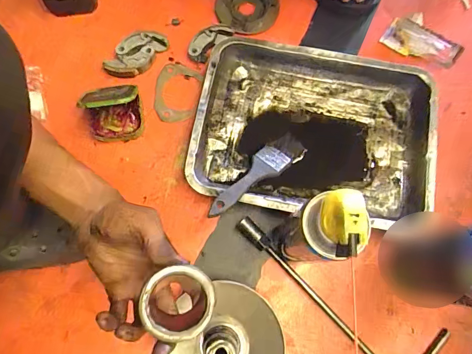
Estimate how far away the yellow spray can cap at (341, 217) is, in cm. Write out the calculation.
Edges: (345, 188), (345, 244)
Physical size across the line of sight: about 4.6 cm
Apparent size = 244 - 188 = 56 px
Focal length: about 350 px
Distance = focal length * physical size / apparent size = 350 * 4.6 / 56 = 28.7 cm
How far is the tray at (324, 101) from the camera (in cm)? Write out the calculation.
Edges: (195, 112), (436, 156)
Physical size across the line of sight: about 37.1 cm
Apparent size = sqrt((436 - 195)^2 + (156 - 112)^2) = 245 px
Distance = focal length * physical size / apparent size = 350 * 37.1 / 245 = 53.0 cm
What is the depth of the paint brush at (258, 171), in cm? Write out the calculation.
Edges: (207, 214), (303, 146)
Physical size across the line of sight: about 16.8 cm
Apparent size = sqrt((303 - 207)^2 + (214 - 146)^2) = 118 px
Distance = focal length * physical size / apparent size = 350 * 16.8 / 118 = 49.8 cm
